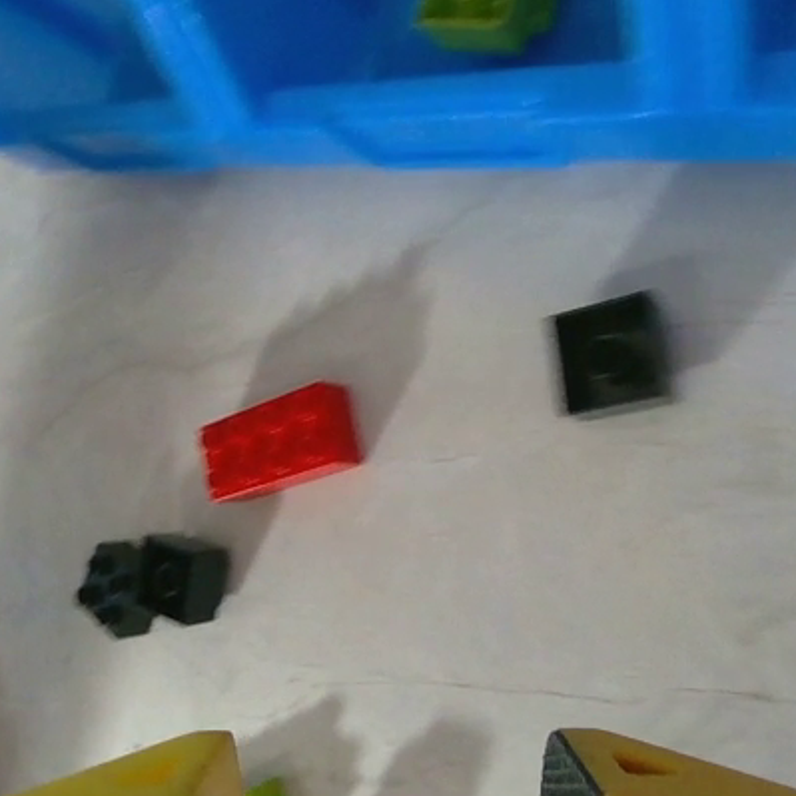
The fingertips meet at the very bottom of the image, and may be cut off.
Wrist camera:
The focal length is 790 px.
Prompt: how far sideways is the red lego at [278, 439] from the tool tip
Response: Close to 4.1 centimetres to the left.

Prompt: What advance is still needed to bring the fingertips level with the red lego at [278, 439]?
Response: Roughly 20.6 centimetres.

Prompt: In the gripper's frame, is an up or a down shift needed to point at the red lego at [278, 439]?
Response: It's down in the gripper's frame.

